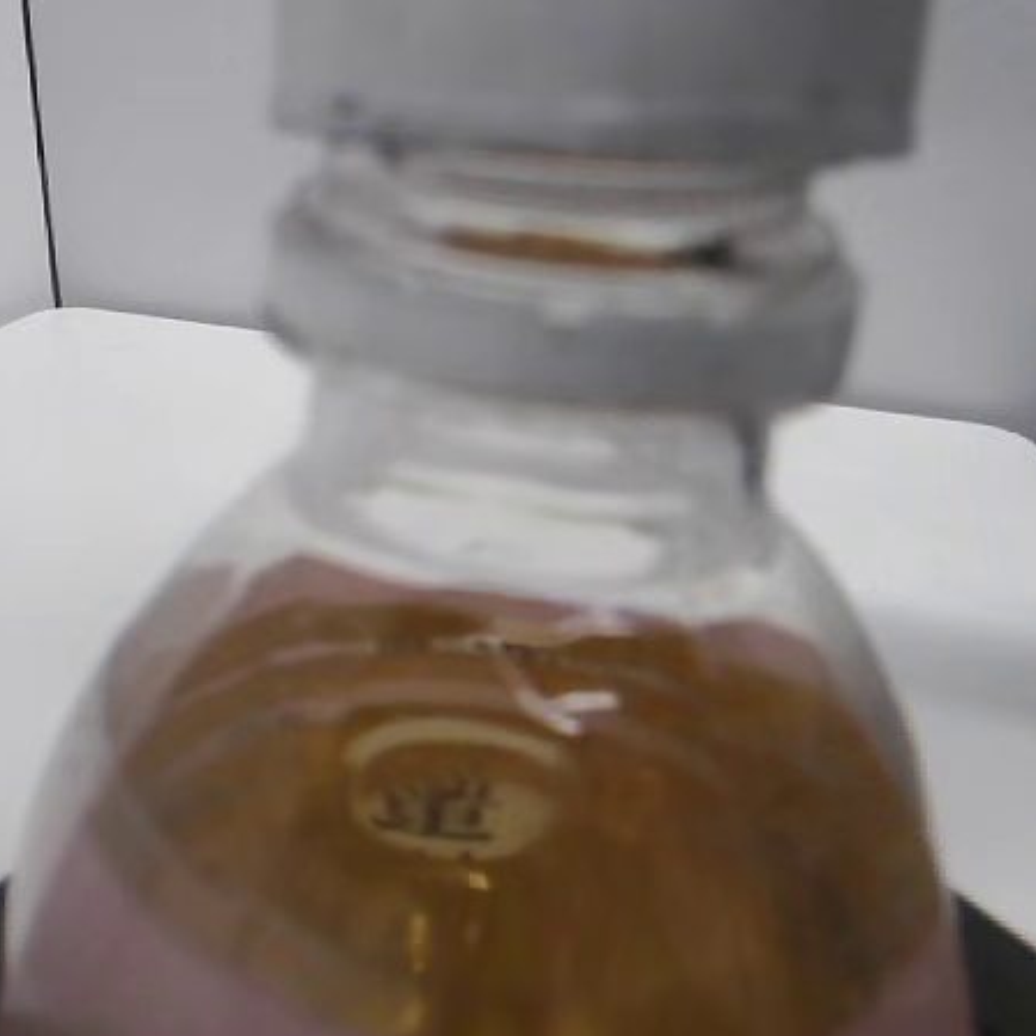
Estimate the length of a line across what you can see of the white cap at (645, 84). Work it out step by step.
True size ≈ 33.1 cm
Opposite edges: (274, 84), (916, 84)
Size in the image = 916 - 274 = 642 px
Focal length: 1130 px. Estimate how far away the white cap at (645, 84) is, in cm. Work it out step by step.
Distance = focal length * true size / size in the image = 1130 * 33.1 / 642 = 58.3 cm
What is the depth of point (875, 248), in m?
0.589
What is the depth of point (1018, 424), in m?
0.603
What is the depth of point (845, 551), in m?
0.463
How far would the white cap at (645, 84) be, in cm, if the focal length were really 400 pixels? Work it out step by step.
Distance = focal length * true size / size in the image = 400 * 33.1 / 642 = 20.6 cm
